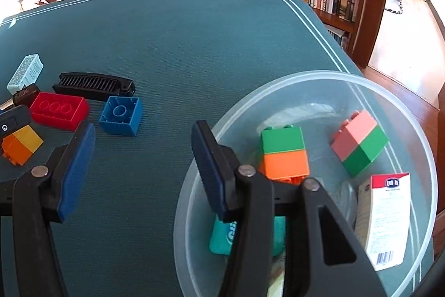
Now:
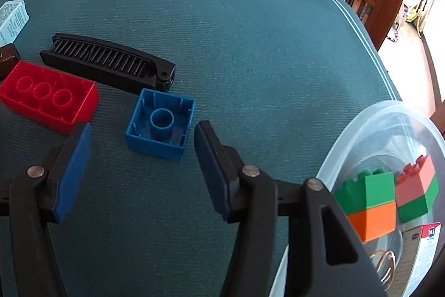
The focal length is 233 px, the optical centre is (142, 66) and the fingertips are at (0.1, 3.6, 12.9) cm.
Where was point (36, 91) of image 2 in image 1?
[51, 108]
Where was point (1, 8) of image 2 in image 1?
[23, 61]
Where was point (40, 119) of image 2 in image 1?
[54, 123]
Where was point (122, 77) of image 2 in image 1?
[101, 92]
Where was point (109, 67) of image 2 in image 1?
[95, 88]
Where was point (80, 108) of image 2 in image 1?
[75, 112]
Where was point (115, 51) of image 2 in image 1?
[97, 78]
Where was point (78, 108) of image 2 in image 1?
[74, 112]
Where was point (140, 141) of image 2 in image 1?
[106, 124]
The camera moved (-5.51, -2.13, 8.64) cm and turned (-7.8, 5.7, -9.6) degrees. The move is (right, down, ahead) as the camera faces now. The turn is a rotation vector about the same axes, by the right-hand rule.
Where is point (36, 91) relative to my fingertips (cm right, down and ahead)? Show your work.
Same point in image 1: (51, 108)
Lens distortion: small
Corrected for the turn = (51, 108) rotated by (7.8, -5.7, 9.6) degrees = (21, 59)
Parallax in y = 59 - 91 = -32 px
Pixels from centre = 59 - 66 = -7 px
Depth = (focal length * move down - pixels from centre * move ahead) / parallax = (233 * (-2.13) - (-7) * 8.64) / (-32) = (-496.29 - (-60.48)) / (-32) = -435.81 / (-32) = 13.6 cm
Right of the camera ~ -6.7 cm
Down from the camera ~ 1.6 cm
Offset = (right, down, depth) - fingertips = (-6.7, 1.6, 13.6) - (0.1, 3.6, 12.9) = (-6.8, -2.0, 0.7) cm
Between the fingers? no
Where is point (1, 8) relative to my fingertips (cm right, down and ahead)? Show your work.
Same point in image 1: (23, 61)
Lens distortion: too large to triangulate
Depth ~ 19.3 cm
Right of the camera ~ -13.8 cm
Down from the camera ~ -5.7 cm
Offset = (right, down, depth) - fingertips = (-13.8, -5.7, 19.3) - (0.1, 3.6, 12.9) = (-13.9, -9.3, 6.4) cm
Between the fingers? no
